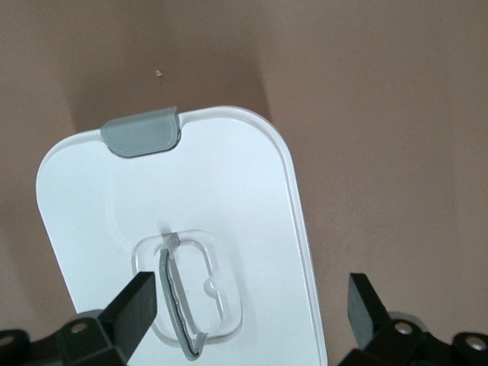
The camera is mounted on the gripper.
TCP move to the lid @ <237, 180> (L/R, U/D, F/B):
2.0 centimetres to the left, 4.0 centimetres up and 11.9 centimetres forward
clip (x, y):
<141, 132>
